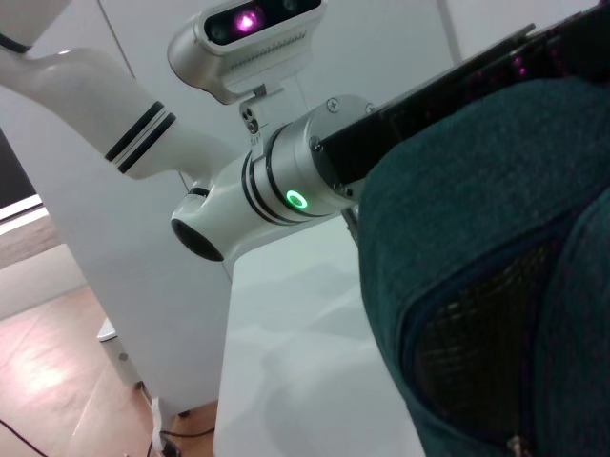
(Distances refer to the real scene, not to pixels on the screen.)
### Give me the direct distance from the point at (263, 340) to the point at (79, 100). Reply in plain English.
Just about 23 cm.

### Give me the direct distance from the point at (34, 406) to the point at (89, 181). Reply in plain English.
Just about 119 cm.

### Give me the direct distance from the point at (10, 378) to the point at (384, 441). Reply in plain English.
Just about 266 cm.

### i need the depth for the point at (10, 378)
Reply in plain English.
Depth: 255 cm.

